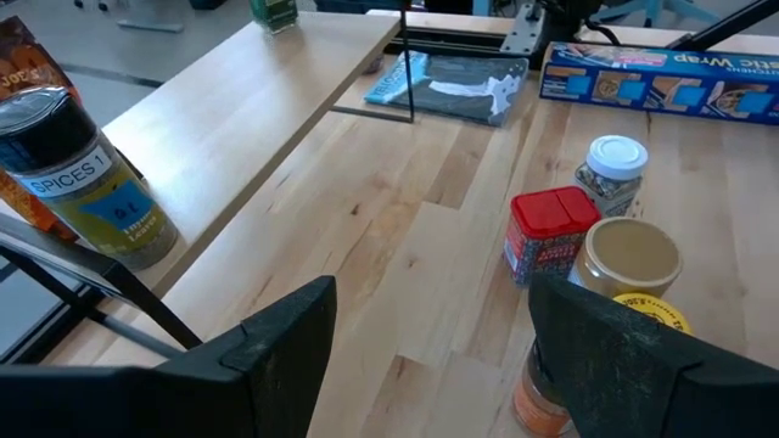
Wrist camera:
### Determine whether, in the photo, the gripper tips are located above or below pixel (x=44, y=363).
The gripper tips appear above pixel (x=44, y=363) in the photo.

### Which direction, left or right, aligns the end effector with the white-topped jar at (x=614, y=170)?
Confirmed: right.

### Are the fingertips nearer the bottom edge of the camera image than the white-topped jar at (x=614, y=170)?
Yes.

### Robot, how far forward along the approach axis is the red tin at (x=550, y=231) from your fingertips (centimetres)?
Looks like 20.1cm.

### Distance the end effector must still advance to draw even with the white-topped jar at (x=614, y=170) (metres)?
0.223m more.

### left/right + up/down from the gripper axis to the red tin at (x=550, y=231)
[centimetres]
It's 11.7cm right and 6.1cm down in the gripper's frame.

